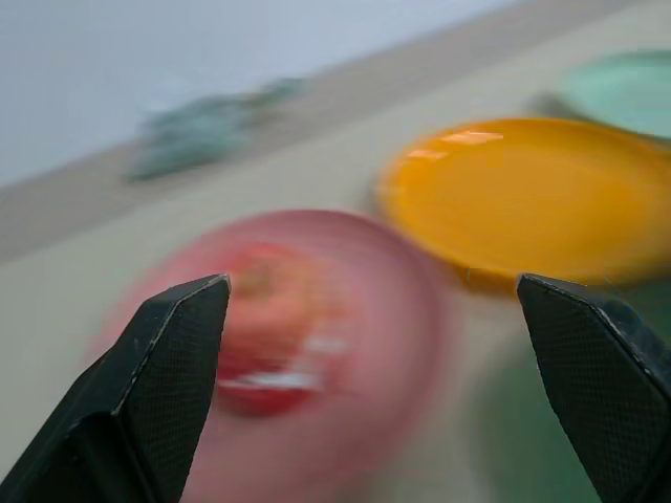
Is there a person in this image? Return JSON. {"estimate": false}
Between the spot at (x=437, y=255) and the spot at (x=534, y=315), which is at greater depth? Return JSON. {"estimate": "spot at (x=437, y=255)"}
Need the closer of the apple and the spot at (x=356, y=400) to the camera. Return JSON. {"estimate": "spot at (x=356, y=400)"}
